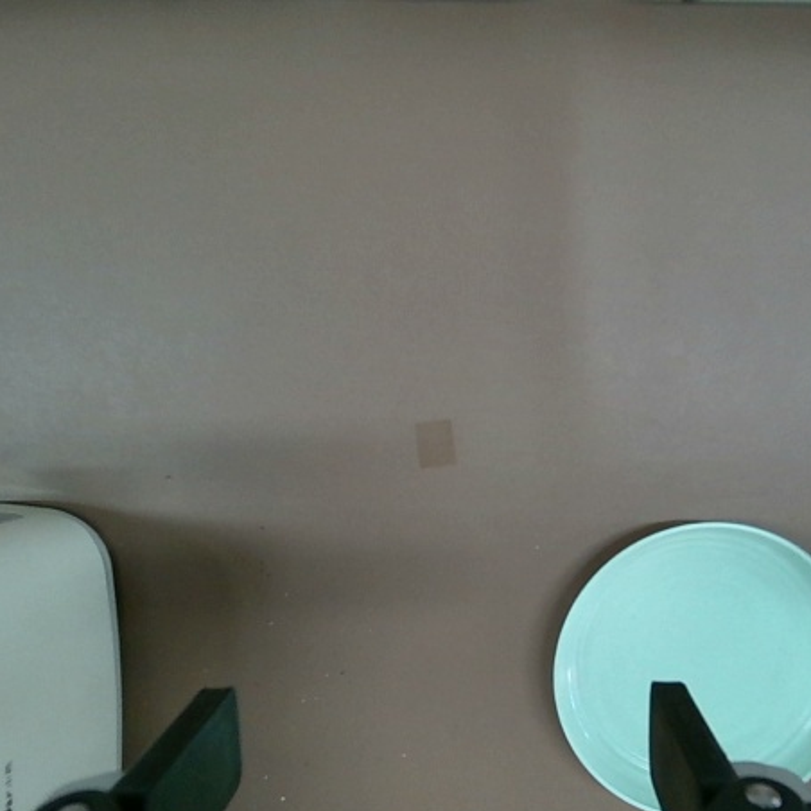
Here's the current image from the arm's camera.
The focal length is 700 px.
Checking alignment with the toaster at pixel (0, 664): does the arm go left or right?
left

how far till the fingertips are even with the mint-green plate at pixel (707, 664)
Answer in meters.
0.290 meters

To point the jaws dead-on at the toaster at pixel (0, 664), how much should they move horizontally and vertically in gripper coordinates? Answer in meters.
0.229 meters to the left; 0.063 meters down

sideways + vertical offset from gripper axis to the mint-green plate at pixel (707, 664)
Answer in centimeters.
15.4 centimeters to the right; 11.5 centimeters down

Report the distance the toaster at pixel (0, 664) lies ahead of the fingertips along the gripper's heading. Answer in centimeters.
16.6 centimeters

